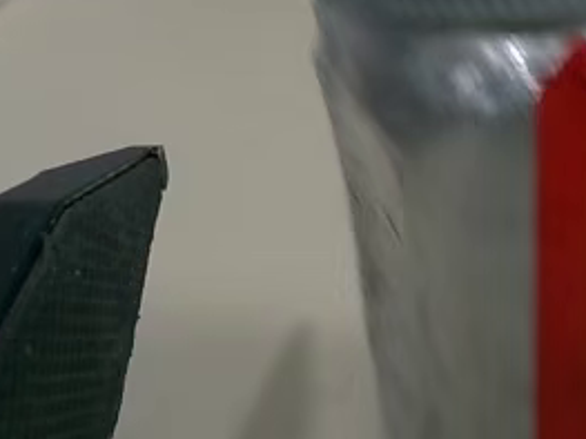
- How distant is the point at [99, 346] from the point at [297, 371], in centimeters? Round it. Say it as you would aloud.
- Nine centimetres.
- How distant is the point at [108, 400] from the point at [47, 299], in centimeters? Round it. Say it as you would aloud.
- Two centimetres.
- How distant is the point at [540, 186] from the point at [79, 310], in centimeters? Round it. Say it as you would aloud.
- Four centimetres.
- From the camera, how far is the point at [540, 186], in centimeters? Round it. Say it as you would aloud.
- Eight centimetres.
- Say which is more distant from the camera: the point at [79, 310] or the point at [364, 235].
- The point at [364, 235].
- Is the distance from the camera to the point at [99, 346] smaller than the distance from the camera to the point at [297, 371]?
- Yep.
